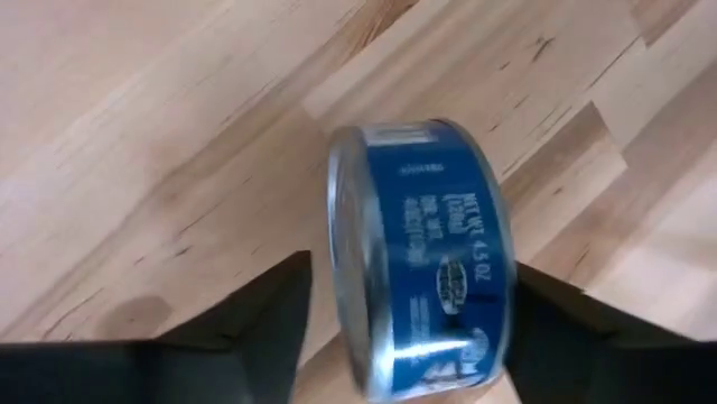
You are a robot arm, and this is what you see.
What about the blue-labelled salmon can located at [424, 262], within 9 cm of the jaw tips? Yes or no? yes
